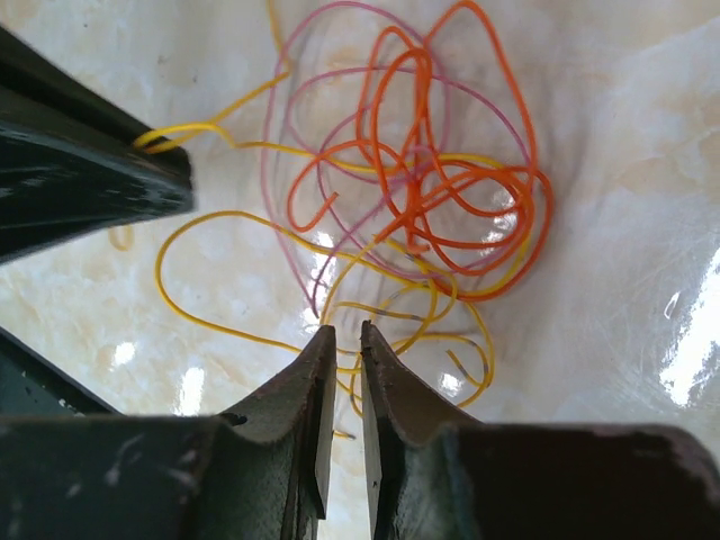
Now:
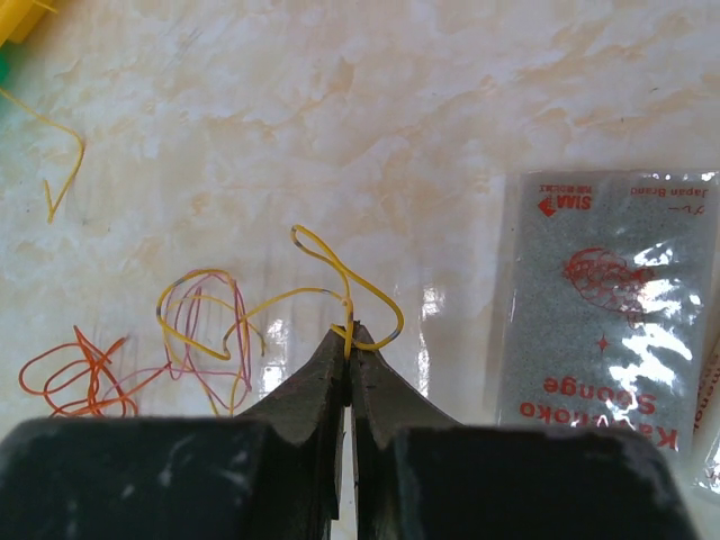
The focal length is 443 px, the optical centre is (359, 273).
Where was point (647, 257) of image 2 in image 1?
out of view
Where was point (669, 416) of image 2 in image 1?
out of view
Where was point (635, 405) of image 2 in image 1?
out of view
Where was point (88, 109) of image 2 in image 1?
out of view
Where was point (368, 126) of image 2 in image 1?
out of view
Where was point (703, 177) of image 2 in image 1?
out of view
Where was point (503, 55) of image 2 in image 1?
out of view
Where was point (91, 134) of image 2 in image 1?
out of view
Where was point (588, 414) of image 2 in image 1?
out of view
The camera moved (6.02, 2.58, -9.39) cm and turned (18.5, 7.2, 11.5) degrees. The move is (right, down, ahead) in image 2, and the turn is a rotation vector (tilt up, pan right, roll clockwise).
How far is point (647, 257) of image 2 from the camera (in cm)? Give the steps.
Same point in image 1: out of view, so can't triangulate
Depth by eye ≈ 16.3 cm
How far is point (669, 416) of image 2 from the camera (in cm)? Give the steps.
Same point in image 1: out of view, so can't triangulate
Depth by eye ≈ 15.9 cm
